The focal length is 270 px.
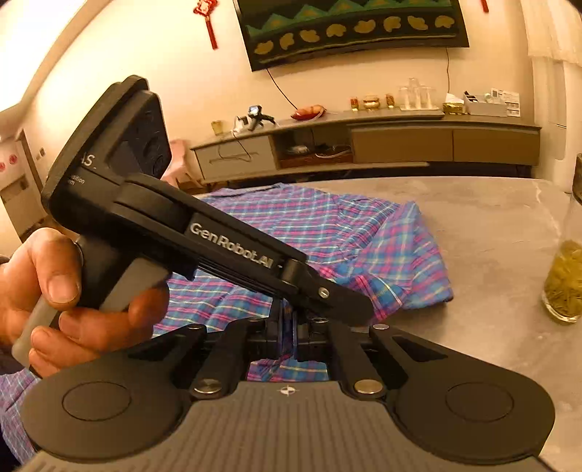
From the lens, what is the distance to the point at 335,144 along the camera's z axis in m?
1.708

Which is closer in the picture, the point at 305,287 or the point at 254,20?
the point at 305,287

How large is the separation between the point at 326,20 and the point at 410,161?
3.358 ft

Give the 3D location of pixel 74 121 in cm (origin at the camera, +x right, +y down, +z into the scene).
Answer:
(-284.5, -166.4, 245.8)

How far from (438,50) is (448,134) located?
1.986 ft

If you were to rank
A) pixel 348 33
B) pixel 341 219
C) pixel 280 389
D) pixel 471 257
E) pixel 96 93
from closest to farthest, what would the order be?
pixel 280 389 → pixel 471 257 → pixel 341 219 → pixel 348 33 → pixel 96 93

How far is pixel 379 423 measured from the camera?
0.155 feet

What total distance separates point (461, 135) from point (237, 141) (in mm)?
1370

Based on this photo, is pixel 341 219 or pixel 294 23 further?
pixel 294 23

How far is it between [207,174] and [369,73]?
1339mm

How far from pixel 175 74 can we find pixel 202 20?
545 mm

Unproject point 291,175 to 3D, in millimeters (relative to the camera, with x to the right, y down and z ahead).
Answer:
(3, -480, 1792)

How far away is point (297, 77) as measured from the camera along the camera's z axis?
162.3 cm

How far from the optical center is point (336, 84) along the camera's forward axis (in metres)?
1.574

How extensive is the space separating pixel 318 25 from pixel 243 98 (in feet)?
2.658

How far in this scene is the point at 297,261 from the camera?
0.418 ft

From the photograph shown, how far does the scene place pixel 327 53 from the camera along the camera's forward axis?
4.566 feet

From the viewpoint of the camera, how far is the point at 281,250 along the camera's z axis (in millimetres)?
124

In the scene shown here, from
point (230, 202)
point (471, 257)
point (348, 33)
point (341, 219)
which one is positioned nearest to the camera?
point (471, 257)

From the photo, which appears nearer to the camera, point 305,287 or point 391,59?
point 305,287

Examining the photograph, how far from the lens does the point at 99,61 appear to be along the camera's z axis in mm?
1878

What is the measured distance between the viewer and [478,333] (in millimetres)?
196

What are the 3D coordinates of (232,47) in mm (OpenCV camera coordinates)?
(-432, -1479, 1597)
